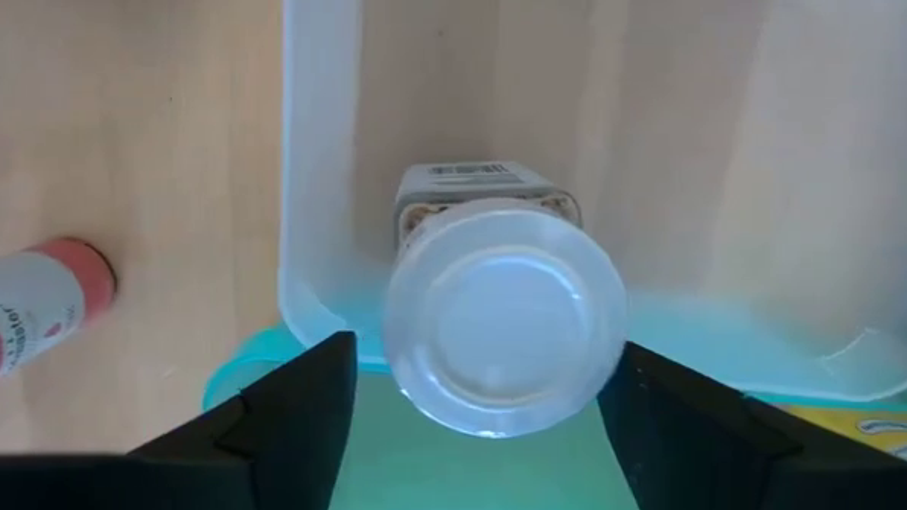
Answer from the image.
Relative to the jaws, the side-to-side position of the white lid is 0.2 cm to the right.
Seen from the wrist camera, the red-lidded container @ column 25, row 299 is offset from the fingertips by 14.0 cm to the left.
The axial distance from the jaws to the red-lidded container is 4.6 cm.
